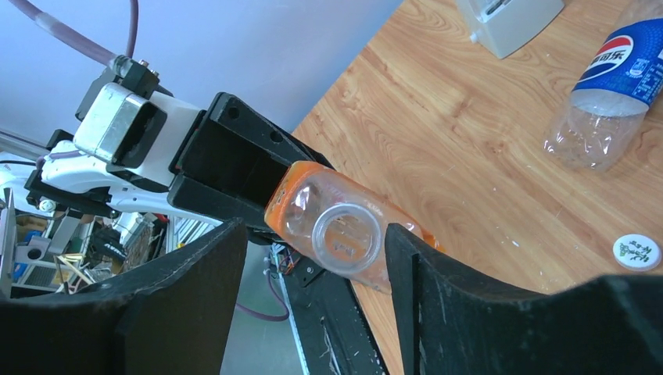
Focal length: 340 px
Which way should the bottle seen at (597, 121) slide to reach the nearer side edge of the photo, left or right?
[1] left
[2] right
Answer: [2]
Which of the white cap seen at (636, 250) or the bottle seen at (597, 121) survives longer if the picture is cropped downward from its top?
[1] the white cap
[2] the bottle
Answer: [1]
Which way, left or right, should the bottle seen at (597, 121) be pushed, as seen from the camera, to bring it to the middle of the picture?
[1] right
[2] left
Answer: [2]
